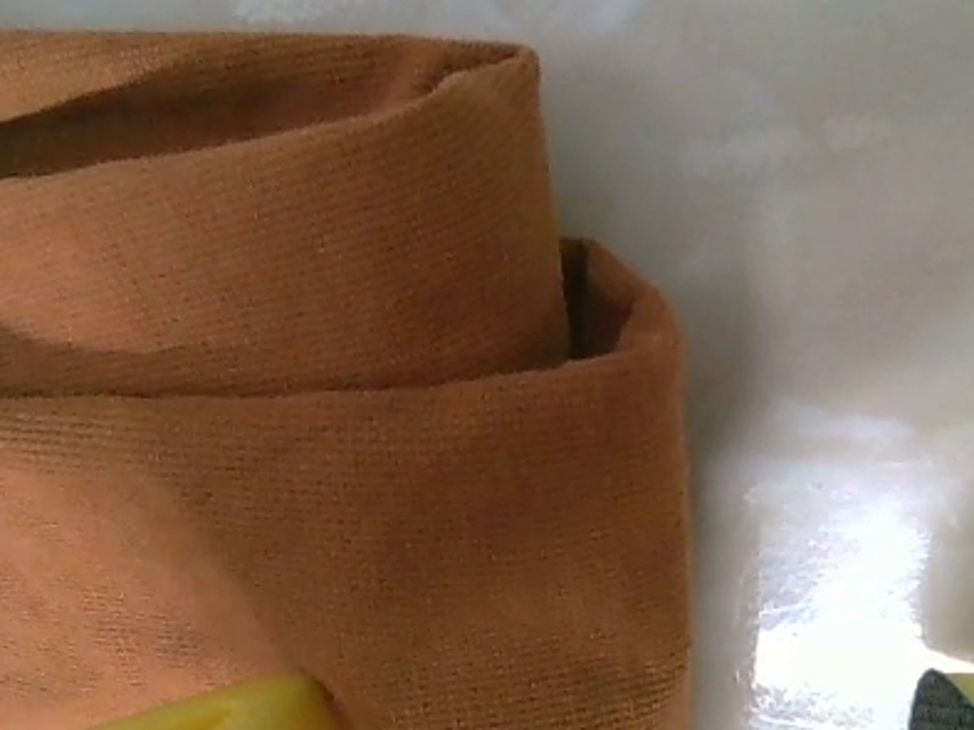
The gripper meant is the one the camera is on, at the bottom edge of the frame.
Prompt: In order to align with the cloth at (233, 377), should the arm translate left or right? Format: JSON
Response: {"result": "left"}

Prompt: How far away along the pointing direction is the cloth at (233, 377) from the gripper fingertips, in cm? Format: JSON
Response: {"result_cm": 1.2}

